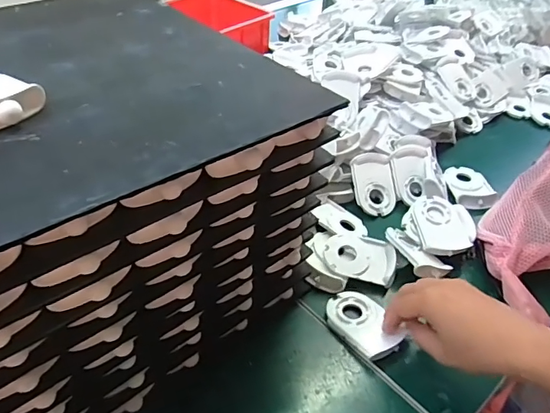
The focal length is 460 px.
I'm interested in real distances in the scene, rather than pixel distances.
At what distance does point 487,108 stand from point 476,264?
0.37 metres

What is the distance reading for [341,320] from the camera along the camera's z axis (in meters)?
0.48

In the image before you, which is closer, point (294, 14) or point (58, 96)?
point (58, 96)

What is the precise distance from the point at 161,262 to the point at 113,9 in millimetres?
303

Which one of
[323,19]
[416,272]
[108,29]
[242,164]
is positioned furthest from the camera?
[323,19]

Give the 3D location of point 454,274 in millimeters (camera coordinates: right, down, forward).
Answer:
(210, 79, 539)

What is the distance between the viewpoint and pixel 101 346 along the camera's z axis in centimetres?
33.2

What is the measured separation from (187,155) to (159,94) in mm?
89

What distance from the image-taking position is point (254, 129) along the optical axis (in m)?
0.31

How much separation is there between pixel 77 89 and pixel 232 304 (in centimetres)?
22.9

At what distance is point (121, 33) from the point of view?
0.43 m

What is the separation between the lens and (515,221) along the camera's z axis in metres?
0.52

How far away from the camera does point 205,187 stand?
0.32m

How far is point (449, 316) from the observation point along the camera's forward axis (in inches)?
14.99

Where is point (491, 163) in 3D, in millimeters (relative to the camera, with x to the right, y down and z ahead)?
(338, -68, 716)

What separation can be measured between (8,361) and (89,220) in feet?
0.35

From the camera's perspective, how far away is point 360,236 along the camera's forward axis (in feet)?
1.86

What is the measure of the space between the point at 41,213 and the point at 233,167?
12.4 cm

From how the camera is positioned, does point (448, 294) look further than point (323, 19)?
No

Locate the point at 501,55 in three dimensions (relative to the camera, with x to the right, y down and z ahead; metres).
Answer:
(0.458, -0.306, 0.930)

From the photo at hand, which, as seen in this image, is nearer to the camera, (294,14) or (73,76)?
(73,76)

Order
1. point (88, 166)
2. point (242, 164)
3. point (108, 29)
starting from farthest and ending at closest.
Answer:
1. point (108, 29)
2. point (242, 164)
3. point (88, 166)

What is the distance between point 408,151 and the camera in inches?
25.08
